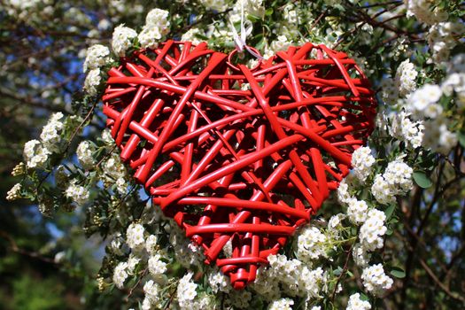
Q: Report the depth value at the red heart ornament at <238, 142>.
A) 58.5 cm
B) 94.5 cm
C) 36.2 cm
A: A)
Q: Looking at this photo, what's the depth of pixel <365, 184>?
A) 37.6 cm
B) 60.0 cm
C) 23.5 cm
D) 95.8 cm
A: B)
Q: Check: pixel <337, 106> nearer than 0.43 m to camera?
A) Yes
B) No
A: B)
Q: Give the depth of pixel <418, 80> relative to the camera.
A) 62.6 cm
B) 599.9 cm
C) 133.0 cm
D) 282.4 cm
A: A)
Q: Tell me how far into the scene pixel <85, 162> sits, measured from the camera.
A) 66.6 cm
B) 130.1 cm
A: A)
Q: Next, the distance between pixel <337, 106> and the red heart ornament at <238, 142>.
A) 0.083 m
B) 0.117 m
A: A)
